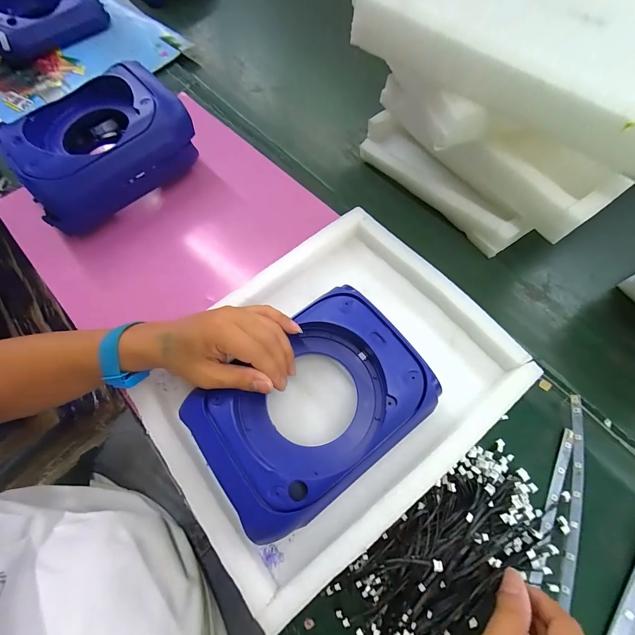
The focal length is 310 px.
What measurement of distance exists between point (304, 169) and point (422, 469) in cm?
47.3

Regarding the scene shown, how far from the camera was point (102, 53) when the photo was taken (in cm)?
70.8

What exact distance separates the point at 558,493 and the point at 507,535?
75mm

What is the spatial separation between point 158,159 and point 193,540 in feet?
1.682

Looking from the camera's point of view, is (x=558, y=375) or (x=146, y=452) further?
(x=146, y=452)

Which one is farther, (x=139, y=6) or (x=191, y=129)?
(x=139, y=6)

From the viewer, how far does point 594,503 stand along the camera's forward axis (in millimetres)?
327

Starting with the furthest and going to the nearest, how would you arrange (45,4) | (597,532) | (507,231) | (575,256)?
(45,4), (575,256), (507,231), (597,532)

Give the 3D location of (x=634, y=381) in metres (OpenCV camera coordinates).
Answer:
(0.393, 0.079, 0.388)

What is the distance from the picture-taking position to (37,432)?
2.006ft

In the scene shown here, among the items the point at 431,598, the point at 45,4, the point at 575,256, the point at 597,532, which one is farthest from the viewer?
the point at 45,4

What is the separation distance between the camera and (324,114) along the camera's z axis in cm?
60.4

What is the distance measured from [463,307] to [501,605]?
0.258 metres

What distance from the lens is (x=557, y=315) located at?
0.413m

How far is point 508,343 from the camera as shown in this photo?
337mm

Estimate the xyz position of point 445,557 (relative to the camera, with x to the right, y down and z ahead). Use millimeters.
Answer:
(120, 226, 294)

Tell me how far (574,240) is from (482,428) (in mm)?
363

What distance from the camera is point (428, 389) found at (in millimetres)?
305

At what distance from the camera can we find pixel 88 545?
1.052 feet

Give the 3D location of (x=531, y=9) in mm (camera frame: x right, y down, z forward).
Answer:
(269, -387, 394)

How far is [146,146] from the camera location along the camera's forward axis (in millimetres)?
422

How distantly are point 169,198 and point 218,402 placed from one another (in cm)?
36.7

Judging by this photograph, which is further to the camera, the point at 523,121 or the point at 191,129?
the point at 191,129
